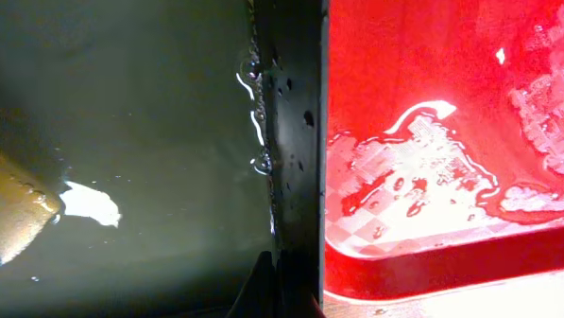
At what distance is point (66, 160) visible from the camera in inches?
3.38

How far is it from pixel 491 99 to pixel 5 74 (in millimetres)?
134

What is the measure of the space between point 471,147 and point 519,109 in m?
0.018

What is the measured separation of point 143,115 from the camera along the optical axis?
0.269 feet

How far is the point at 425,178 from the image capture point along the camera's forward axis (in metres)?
0.112

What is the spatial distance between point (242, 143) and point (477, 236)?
0.117 m

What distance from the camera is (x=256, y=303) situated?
0.063 metres

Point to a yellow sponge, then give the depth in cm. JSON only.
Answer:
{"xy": [4, 209], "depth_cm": 8.1}

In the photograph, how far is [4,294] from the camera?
4.37 inches

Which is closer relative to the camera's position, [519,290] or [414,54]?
[414,54]

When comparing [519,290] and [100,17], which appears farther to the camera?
[519,290]

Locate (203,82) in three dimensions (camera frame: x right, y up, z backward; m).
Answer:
(-0.020, 0.020, -0.079)

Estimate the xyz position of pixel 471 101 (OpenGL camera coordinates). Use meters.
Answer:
(0.059, 0.018, -0.096)

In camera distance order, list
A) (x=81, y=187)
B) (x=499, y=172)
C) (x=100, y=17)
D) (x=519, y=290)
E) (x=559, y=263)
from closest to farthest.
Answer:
(x=100, y=17) → (x=81, y=187) → (x=499, y=172) → (x=559, y=263) → (x=519, y=290)

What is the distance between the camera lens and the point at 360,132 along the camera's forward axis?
0.316 ft

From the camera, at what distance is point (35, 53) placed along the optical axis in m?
0.069

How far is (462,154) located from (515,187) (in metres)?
0.036

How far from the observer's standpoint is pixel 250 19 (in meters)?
0.073
